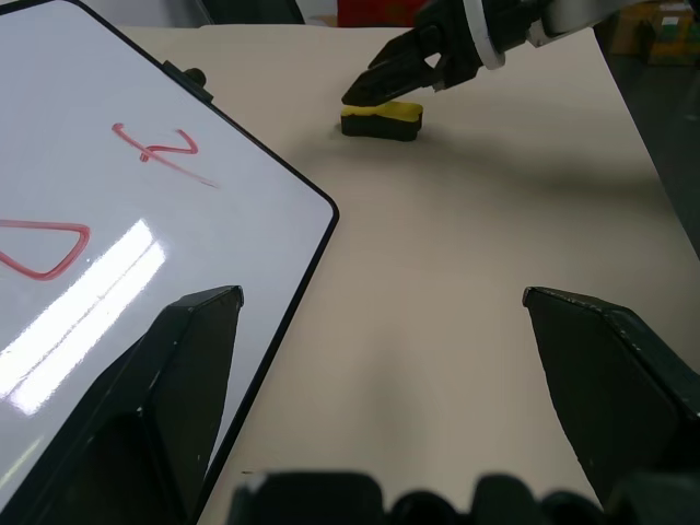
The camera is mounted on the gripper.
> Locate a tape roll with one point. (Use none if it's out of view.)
none
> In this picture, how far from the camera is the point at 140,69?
Its depth is about 0.235 m.
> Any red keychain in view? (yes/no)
No.
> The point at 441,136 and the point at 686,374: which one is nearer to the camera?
the point at 686,374
